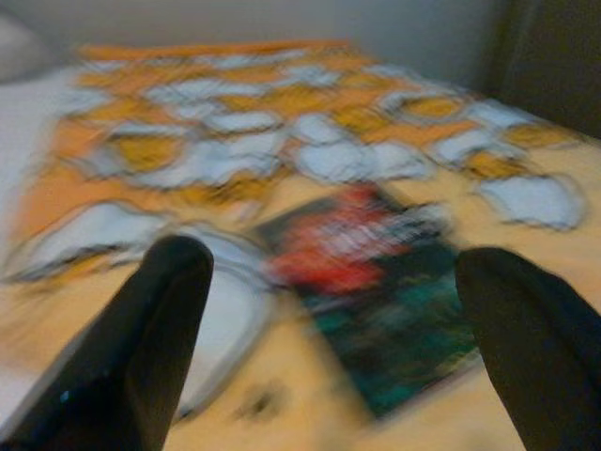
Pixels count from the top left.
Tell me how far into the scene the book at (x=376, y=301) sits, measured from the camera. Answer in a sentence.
The distance from the camera to the book at (x=376, y=301) comes out to 0.275 m.
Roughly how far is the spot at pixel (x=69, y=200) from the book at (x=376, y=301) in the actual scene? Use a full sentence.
The Euclidean distance from the spot at pixel (x=69, y=200) to the book at (x=376, y=301) measures 0.362 m.
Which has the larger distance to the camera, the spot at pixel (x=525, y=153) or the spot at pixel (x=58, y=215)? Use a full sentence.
Looking at the spot at pixel (x=525, y=153) and the spot at pixel (x=58, y=215), the one further back is the spot at pixel (x=525, y=153).
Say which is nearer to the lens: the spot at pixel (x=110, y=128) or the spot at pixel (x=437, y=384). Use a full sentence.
In this photo, of the spot at pixel (x=110, y=128) and the spot at pixel (x=437, y=384), the one closer to the camera is the spot at pixel (x=437, y=384).
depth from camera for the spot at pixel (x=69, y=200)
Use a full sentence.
In camera coordinates, the spot at pixel (x=69, y=200) has a depth of 0.433 m.
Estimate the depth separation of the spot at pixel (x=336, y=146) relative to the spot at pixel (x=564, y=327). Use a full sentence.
The distance from the camera to the spot at pixel (x=336, y=146) exceeds that to the spot at pixel (x=564, y=327) by 0.498 m.
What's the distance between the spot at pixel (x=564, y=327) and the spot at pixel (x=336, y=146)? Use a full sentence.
Measured in 3D, the distance from the spot at pixel (x=564, y=327) to the spot at pixel (x=336, y=146) is 0.515 m.
